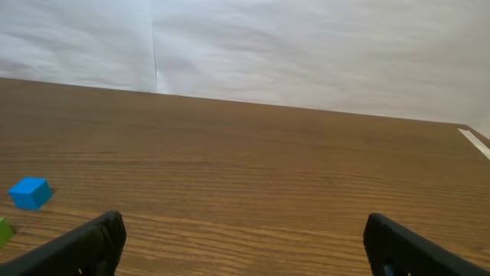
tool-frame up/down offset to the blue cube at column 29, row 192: down 117 mm
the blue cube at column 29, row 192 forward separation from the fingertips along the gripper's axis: 149 mm
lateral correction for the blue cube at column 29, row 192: left
